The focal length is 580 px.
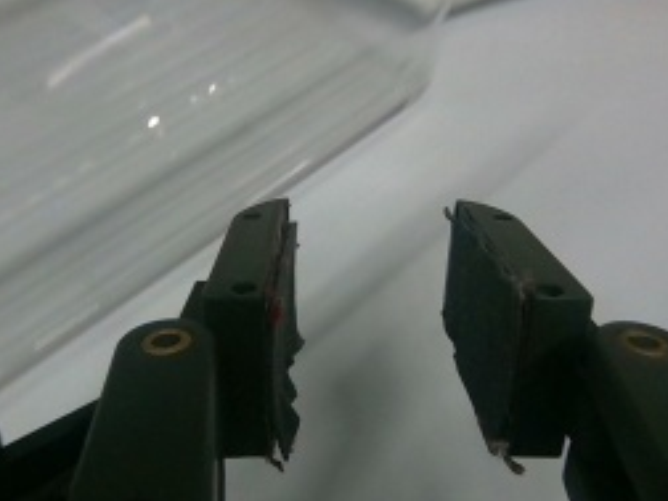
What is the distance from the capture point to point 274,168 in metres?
0.17

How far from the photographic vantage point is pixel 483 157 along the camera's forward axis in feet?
0.56

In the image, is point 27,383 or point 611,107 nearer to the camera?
point 27,383

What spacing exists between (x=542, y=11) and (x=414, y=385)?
152 mm

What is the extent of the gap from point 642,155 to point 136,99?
0.16 meters

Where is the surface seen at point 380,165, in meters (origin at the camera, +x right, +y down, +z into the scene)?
(0.013, -0.025, 0.169)

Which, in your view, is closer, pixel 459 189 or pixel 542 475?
pixel 542 475

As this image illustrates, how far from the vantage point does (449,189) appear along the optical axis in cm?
16.5

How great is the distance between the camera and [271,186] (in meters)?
0.17

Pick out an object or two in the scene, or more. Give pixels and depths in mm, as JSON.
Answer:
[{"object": "tray", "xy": [22, 112], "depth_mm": 179}]

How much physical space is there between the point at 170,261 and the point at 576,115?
0.13 meters

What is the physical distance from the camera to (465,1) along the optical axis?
0.21 metres

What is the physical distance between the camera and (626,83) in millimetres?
192

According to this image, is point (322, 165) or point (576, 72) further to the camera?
point (576, 72)

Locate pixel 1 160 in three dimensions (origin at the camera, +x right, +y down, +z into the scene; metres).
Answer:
(-0.099, -0.027, 0.168)

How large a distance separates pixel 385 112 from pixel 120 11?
0.11 m

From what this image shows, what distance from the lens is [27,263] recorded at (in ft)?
0.48

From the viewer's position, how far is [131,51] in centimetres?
19.5
